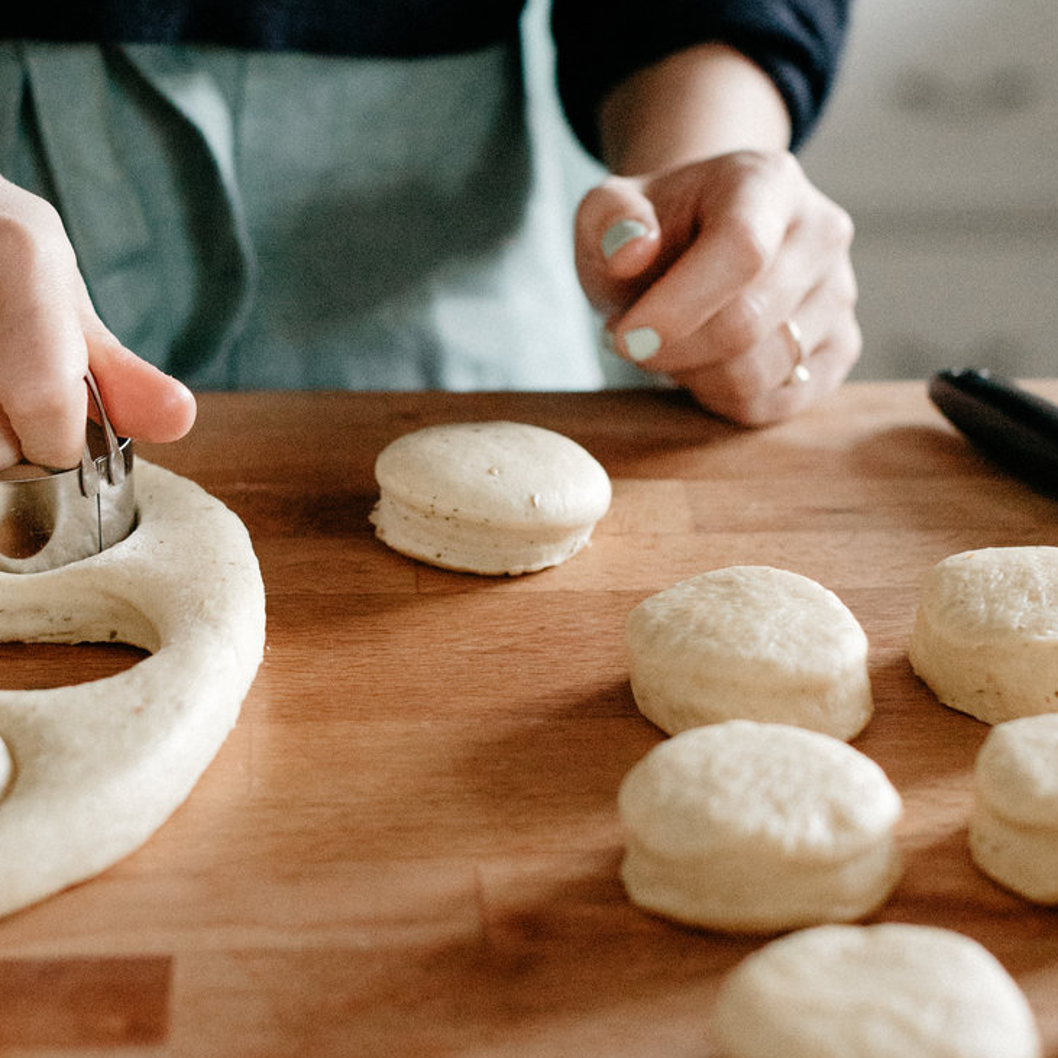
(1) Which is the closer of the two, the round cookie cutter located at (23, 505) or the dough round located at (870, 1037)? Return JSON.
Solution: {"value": "dough round"}
